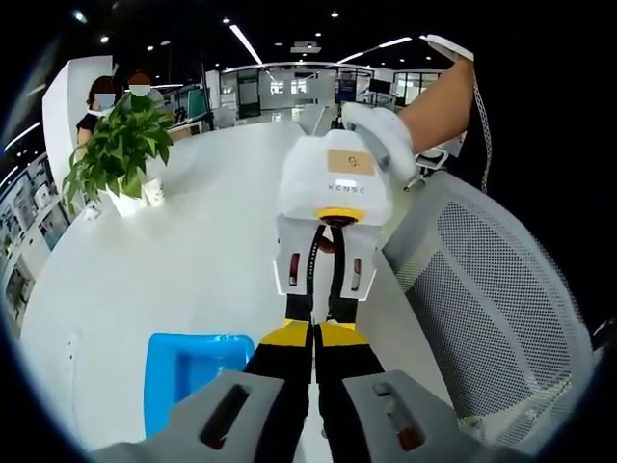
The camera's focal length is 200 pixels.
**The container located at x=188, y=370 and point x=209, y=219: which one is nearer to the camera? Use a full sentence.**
Looking at the container located at x=188, y=370 and point x=209, y=219, the camera sits closer to the container located at x=188, y=370.

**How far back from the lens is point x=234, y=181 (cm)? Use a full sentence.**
Relative to the camera, point x=234, y=181 sits at a depth of 53.2 cm.

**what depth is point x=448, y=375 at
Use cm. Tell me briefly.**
Along the camera's viewing axis, point x=448, y=375 is 17.1 cm out.

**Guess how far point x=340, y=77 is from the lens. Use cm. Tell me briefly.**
From the lens, point x=340, y=77 is about 433.4 cm away.

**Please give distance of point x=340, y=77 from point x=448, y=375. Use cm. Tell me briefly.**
The distance separating point x=340, y=77 and point x=448, y=375 is roughly 606.9 cm.

